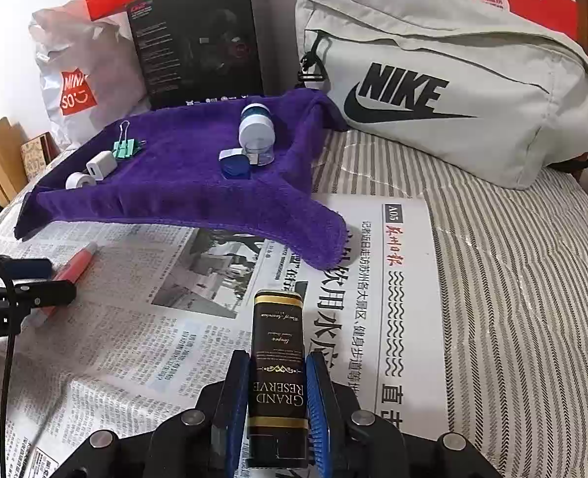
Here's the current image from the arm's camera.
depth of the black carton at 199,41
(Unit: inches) 14.8
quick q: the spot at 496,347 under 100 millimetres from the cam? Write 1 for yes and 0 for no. 0
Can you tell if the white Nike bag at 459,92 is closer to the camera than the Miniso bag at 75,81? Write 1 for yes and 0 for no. 1
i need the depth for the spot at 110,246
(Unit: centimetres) 22.6
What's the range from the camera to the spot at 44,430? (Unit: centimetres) 10.3
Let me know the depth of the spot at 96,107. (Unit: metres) 0.402
